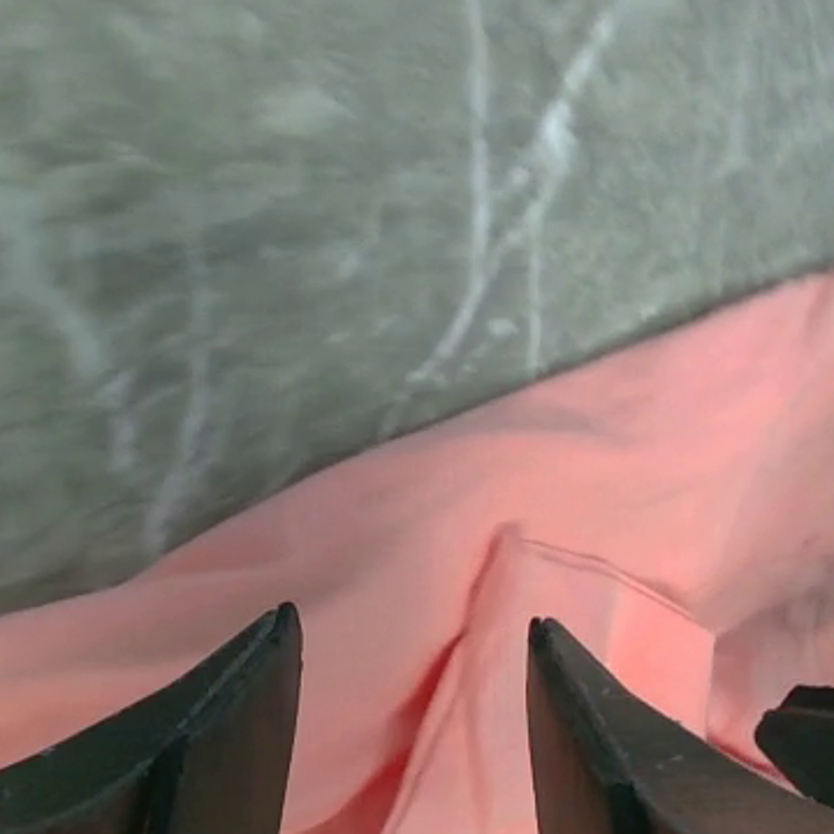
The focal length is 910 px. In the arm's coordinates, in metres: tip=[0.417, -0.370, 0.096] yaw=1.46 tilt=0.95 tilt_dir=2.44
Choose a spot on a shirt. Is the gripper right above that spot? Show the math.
Shirt: at (591, 545)
Spot straight below the gripper: (243, 572)
Offset right in the picture ≈ 0.104 m
Offset up in the picture ≈ -0.002 m
Picture right, in the arm's axes = (cos(yaw), sin(yaw)) = (cos(1.46), sin(1.46)) = (0.111, 0.994)
Picture up, in the arm's axes = (-sin(yaw), cos(yaw)) = (-0.994, 0.111)
Move = offset right × picture right + offset up × picture up = 0.104 × (0.111, 0.994) + (-0.002) × (-0.994, 0.111) = (0.014, 0.103) m
New position = tip + move = (0.417, -0.370) + (0.014, 0.103) = (0.431, -0.267) m
Length of the move = √(0.014² + 0.103²) = 0.104 m
Lined up (within 0.02 m)? 0.104 ≥ 0.02, so no
